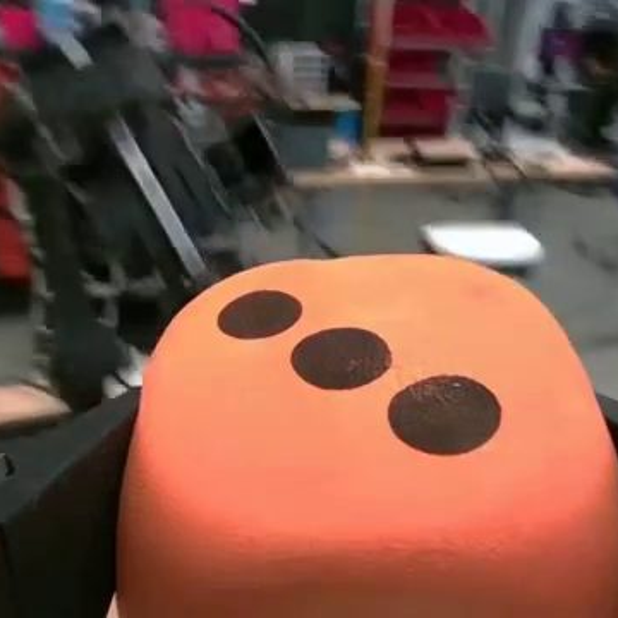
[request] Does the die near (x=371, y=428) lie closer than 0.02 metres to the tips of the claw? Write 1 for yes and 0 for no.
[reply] 0
